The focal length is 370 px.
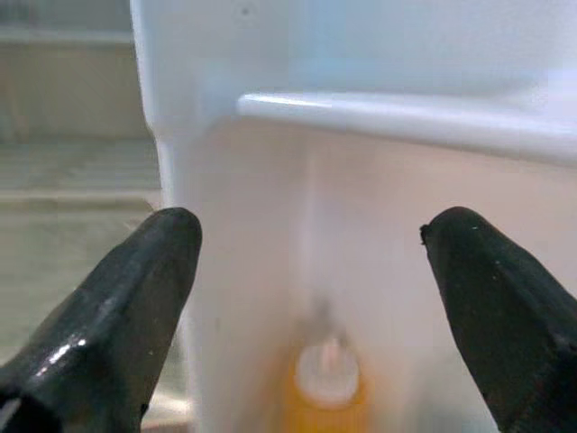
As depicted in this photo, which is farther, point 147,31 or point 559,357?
point 147,31

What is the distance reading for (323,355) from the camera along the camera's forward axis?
0.715 feet

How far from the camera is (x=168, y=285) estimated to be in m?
0.08

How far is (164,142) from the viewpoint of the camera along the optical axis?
146mm

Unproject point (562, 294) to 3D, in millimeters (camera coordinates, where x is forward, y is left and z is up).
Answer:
(62, -48, -14)

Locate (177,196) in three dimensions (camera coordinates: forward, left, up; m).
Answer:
(0.157, 0.046, 0.008)

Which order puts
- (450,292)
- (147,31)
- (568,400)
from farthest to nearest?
(147,31), (450,292), (568,400)

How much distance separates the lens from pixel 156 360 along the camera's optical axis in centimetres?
7.2

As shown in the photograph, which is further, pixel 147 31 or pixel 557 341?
pixel 147 31

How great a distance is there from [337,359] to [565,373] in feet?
0.57

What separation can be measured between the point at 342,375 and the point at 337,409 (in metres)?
0.02

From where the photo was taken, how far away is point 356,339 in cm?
21.5

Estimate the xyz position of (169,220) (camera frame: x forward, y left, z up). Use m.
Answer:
(0.085, 0.027, -0.001)

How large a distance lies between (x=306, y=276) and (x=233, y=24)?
0.14m

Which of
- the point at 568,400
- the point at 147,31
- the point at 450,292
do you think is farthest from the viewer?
the point at 147,31

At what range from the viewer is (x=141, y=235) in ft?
0.25

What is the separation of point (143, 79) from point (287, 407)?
0.20 metres

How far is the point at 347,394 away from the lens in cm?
21.3

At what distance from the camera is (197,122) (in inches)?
5.68

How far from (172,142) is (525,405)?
135 mm

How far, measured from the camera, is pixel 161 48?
13.0 cm
